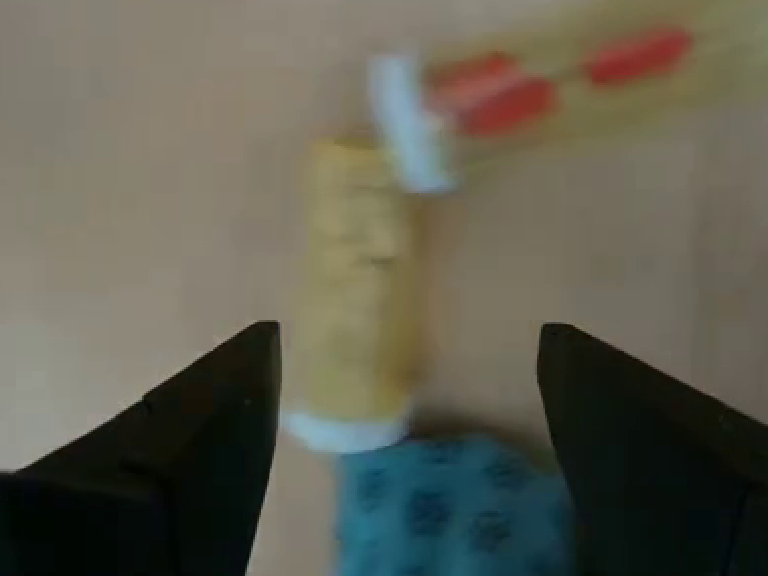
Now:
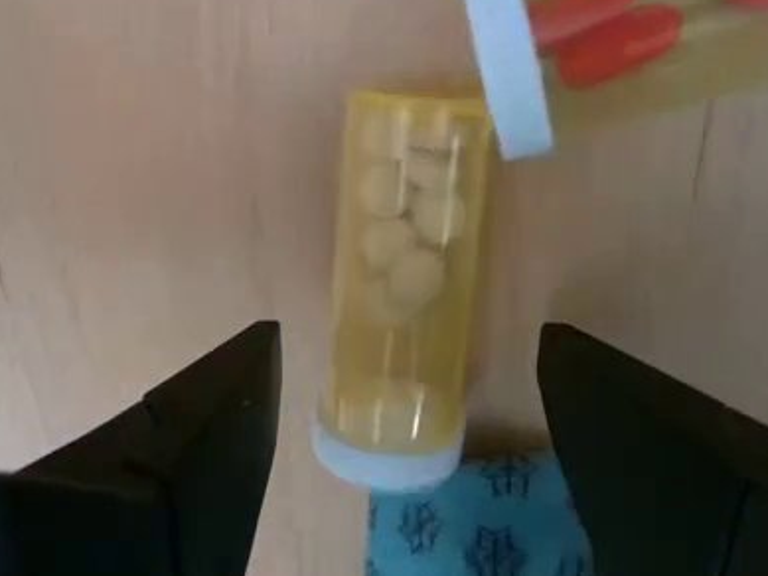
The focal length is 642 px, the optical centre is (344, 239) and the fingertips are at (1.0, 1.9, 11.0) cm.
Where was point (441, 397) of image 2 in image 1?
[382, 379]
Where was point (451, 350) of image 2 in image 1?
[390, 341]
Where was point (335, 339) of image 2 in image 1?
[304, 334]
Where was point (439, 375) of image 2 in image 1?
[380, 361]
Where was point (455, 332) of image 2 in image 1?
[392, 327]
